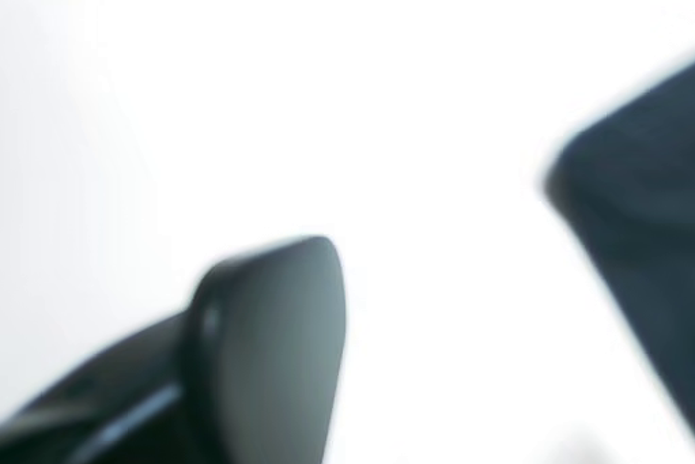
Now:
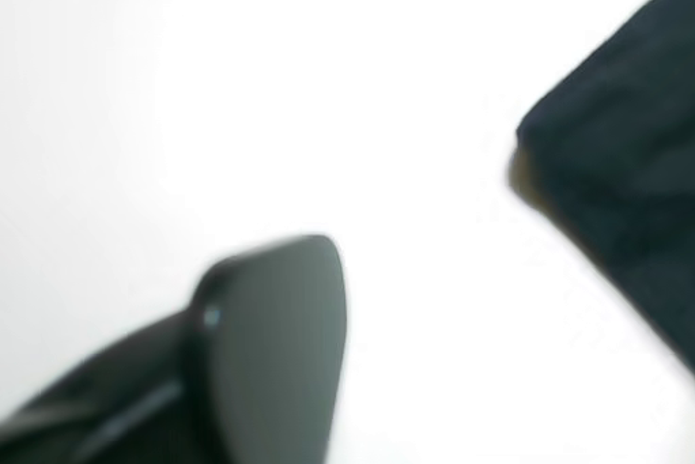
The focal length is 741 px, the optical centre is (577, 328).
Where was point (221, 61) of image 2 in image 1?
[387, 50]
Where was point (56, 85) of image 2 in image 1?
[265, 38]
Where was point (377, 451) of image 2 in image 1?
[438, 363]
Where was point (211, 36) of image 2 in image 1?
[384, 29]
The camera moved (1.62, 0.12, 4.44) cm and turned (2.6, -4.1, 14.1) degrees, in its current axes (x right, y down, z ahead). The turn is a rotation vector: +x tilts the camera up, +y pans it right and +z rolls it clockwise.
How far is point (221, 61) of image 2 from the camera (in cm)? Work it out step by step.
Same point in image 1: (387, 50)
Lens distortion: small
Without the rotation = (387, 50) rotated by (-2.6, 4.1, -14.1) degrees = (389, 138)
Parallax in x = 389 - 221 = 168 px
Pixels from centre = 389 - 577 = -188 px
Depth = (focal length · move right - pixels from centre · move ahead) / parallax = (741 · 1.62 - (-188) · 4.44) / 168 = (1200.42 - (-834.72)) / 168 = 2035.14 / 168 = 12.1 cm
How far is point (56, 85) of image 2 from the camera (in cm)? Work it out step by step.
Same point in image 1: (265, 38)
Lens distortion: small
Without the rotation = (265, 38) rotated by (-2.6, 4.1, -14.1) degrees = (275, 158)
Parallax in x = 275 - 56 = 219 px
Pixels from centre = 275 - 577 = -302 px
Depth = (focal length · move right - pixels from centre · move ahead) / parallax = (741 · 1.62 - (-302) · 4.44) / 219 = (1200.42 - (-1340.88)) / 219 = 2541.3 / 219 = 11.6 cm
